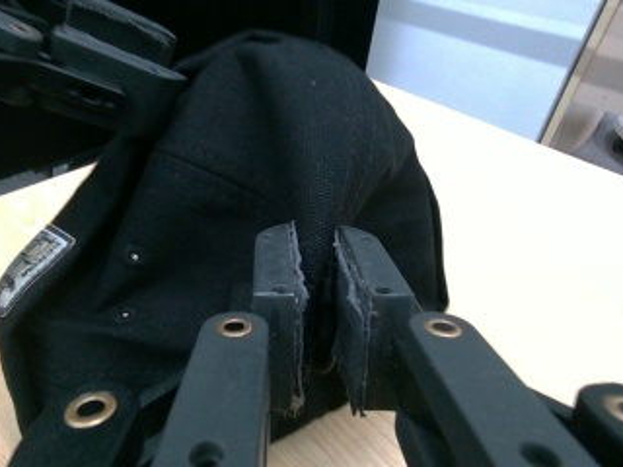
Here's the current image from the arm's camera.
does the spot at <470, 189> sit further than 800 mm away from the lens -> No.
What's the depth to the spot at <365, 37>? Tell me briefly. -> Depth: 1428 mm.
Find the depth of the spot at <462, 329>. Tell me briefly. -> About 70 mm.
